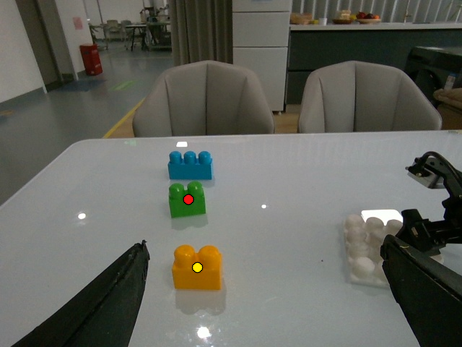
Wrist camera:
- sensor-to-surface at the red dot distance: 0.512 metres
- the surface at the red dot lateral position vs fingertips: left 0.084 metres
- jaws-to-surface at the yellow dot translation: left 0.052 metres, down 0.215 metres, forward 0.185 metres
